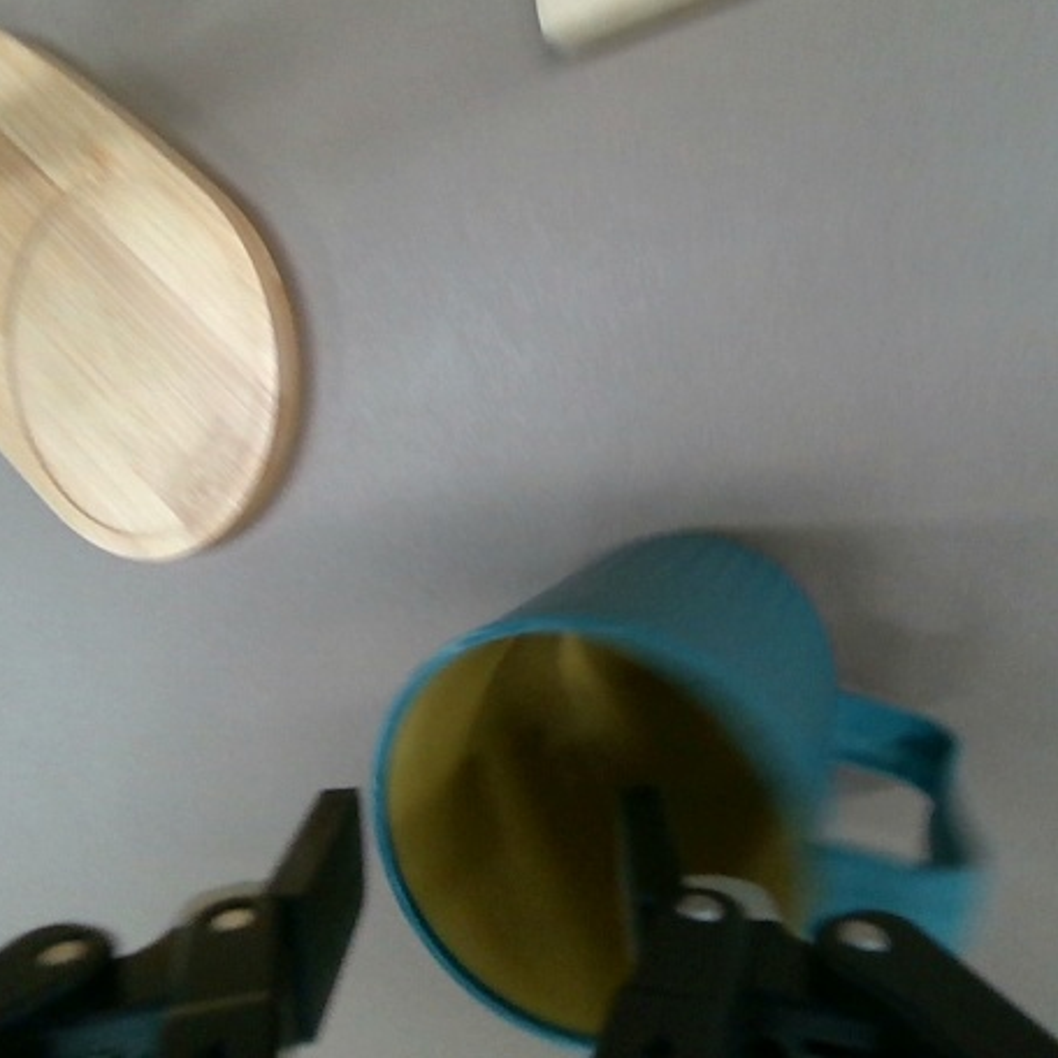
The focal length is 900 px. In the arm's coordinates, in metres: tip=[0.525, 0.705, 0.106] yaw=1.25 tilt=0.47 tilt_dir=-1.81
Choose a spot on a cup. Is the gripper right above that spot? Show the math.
Cup: at (564, 715)
Spot straight below the gripper: (648, 682)
Offset right in the image ≈ -0.019 m
Offset up in the image ≈ -0.009 m
Image right, in the arm's axes = (cos(yaw), sin(yaw)) = (cos(1.25), sin(1.25)) = (0.315, 0.949)
Image up, in the arm's axes = (-sin(yaw), cos(yaw)) = (-0.949, 0.315)
Move = offset right · image right + offset up · image up = -0.019 · (0.315, 0.949) + (-0.009) · (-0.949, 0.315) = (0.003, -0.021) m
Target = tip + move = (0.525, 0.705) + (0.003, -0.021) = (0.528, 0.684) m
Length of the move = √(0.003² + (-0.021)²) = 0.021 m
Lined up (within 0.02 m)? 0.021 ≥ 0.02, so no
